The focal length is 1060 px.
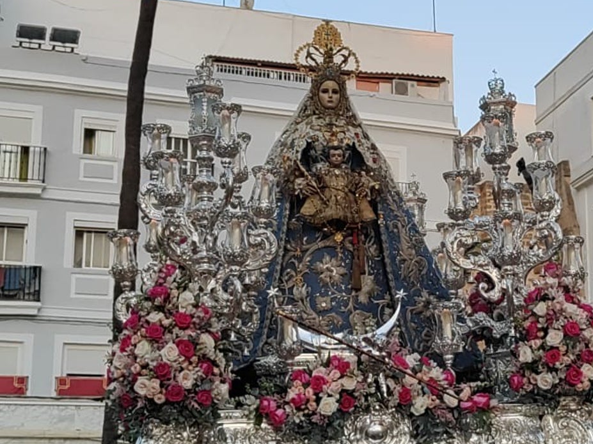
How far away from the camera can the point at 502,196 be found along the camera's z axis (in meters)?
9.00

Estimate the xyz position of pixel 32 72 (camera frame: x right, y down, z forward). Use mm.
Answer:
(-5182, -2944, 20858)

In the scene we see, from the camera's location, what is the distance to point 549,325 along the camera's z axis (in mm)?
8430

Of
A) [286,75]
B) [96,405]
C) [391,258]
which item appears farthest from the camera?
[286,75]

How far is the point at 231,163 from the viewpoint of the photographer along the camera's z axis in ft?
27.9

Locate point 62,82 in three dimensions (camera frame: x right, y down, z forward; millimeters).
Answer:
(-4624, -2767, 20944)

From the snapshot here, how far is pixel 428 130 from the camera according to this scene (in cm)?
2303

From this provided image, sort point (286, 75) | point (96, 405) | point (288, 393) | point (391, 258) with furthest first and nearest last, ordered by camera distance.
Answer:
point (286, 75), point (96, 405), point (391, 258), point (288, 393)

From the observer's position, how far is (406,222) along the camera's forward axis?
9.52 meters

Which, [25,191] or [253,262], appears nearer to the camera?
[253,262]

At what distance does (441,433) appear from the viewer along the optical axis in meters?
8.16

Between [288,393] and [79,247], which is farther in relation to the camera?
[79,247]

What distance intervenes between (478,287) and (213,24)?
16.7 meters

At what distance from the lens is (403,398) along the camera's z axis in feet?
26.3

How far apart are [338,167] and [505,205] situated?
150 centimetres

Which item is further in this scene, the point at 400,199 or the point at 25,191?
the point at 25,191

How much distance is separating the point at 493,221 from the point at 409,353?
4.84ft

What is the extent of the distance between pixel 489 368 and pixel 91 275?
12.9 m

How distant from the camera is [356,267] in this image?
943 cm

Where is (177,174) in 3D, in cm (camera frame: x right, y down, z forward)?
(-91, -37, 809)

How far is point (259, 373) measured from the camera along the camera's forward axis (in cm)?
846

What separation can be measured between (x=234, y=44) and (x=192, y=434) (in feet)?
59.1

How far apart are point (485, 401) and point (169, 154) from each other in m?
3.08
